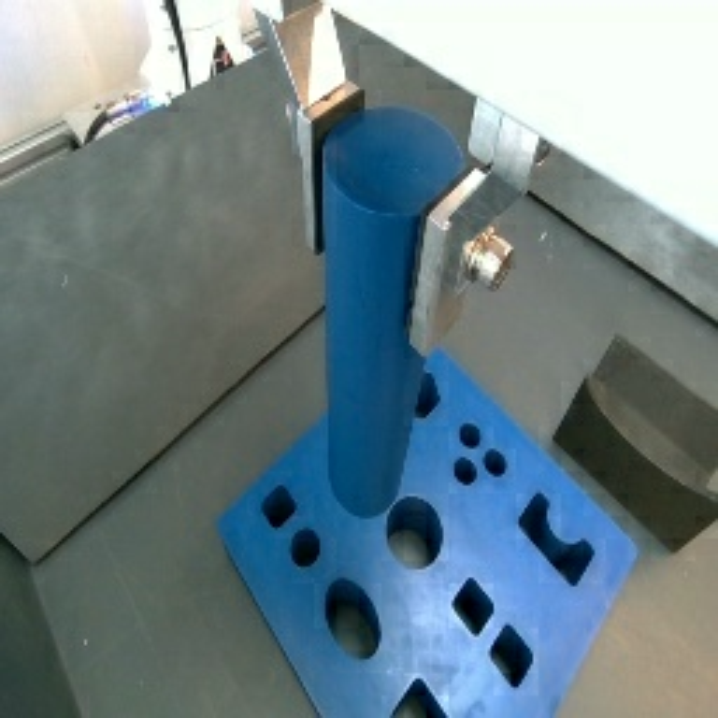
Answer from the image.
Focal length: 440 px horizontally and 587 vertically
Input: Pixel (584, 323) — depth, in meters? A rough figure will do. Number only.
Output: 0.49
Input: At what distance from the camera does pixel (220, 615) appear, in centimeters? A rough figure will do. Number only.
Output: 35
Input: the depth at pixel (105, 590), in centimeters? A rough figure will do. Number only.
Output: 36
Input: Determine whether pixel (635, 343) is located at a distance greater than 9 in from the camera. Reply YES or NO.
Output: YES.
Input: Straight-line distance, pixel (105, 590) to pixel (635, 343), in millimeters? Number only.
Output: 552
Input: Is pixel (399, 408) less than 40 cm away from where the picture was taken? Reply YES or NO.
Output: YES.
